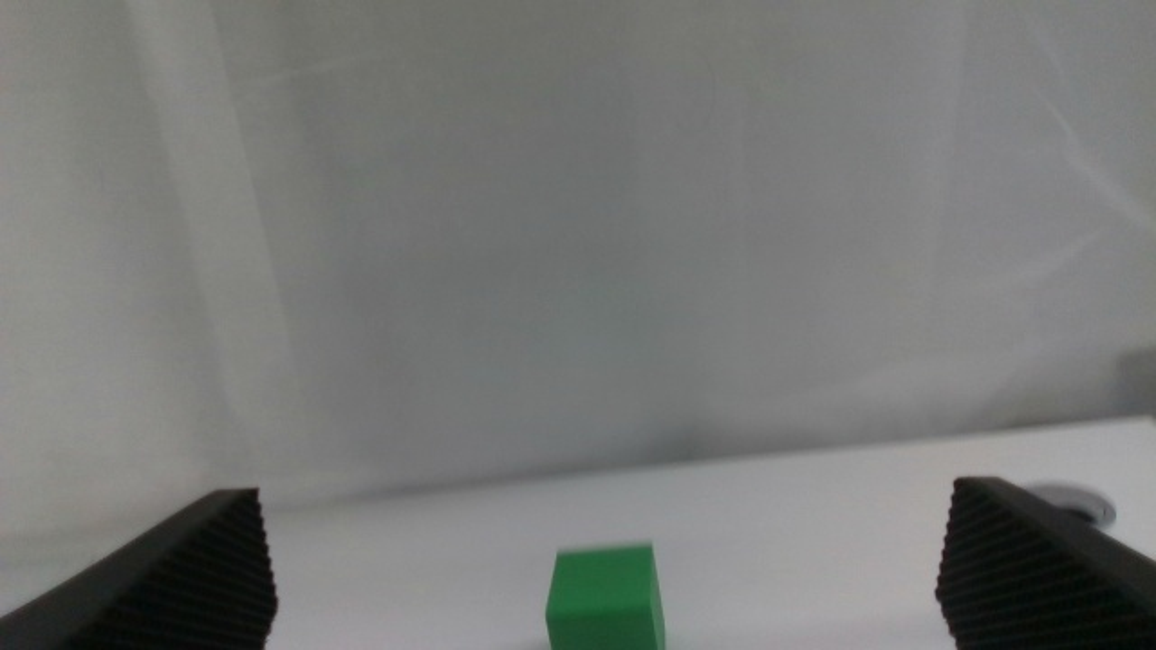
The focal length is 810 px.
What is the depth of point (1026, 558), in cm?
9.8
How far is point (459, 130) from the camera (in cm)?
54.2
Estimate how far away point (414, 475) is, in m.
0.630
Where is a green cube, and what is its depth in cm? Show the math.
Location: (604, 605)
Endpoints: (550, 597), (658, 597)
Span in pixels = 658 - 550 = 108 px
Actual span ≈ 5.0 cm
Depth = focal length × actual span / span in pixels = 810 × 5.0 / 108 = 37.5 cm
